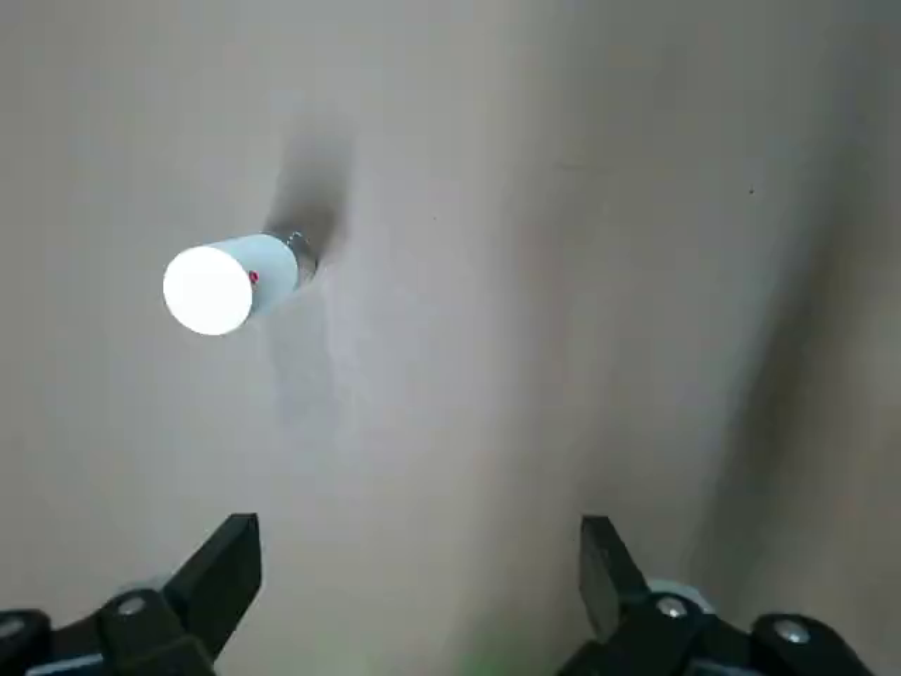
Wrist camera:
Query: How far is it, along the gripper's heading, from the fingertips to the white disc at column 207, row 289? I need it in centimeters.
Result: The white disc at column 207, row 289: 20.7 centimeters.
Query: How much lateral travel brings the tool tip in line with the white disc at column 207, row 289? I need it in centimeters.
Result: It's 15.6 centimeters to the left.
